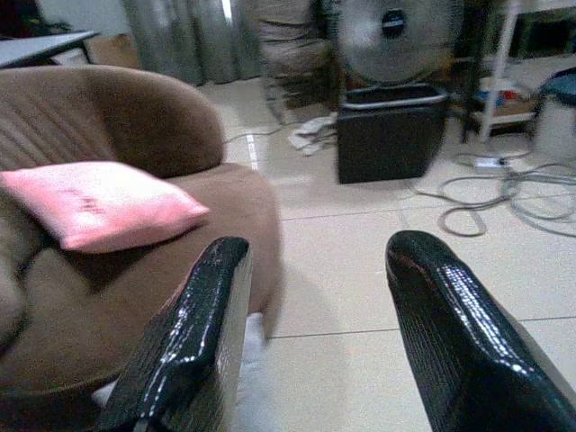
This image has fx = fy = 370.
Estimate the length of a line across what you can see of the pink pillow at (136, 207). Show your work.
True span ≈ 35.6 cm
Edges: (26, 207), (206, 207)
Span in the image = 206 - 26 = 180 px
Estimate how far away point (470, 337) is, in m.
0.060
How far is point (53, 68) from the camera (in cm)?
93.6
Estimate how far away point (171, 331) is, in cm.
6.2
